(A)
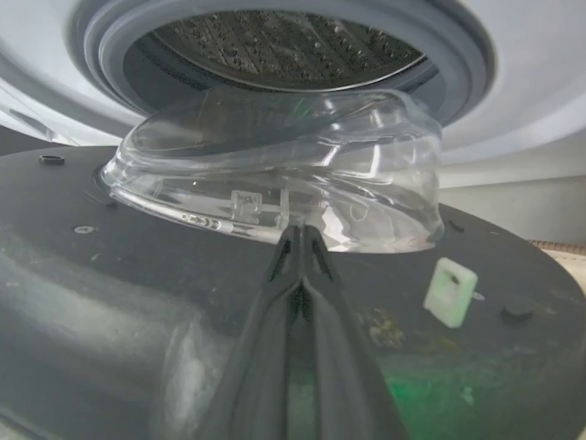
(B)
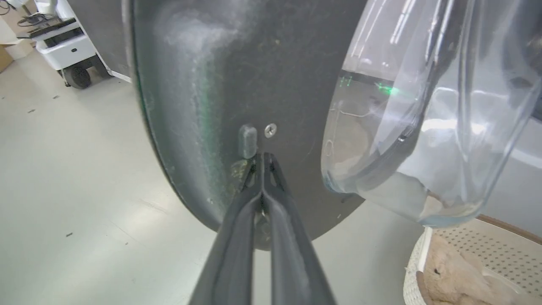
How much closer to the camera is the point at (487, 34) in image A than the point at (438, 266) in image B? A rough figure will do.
9 in
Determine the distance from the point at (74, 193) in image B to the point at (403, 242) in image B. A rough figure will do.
45 in
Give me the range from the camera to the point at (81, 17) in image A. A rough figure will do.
6 in
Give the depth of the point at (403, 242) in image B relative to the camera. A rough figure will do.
21 in
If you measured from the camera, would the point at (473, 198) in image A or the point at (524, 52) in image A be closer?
the point at (524, 52) in image A
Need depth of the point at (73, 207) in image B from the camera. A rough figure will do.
30 in
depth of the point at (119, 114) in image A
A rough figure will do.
13 in
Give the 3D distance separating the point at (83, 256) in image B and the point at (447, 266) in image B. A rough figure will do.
38 in
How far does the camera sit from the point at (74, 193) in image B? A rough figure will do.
31 in
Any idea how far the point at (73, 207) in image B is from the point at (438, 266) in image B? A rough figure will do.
44 in
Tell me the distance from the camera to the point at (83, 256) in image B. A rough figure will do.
25 in
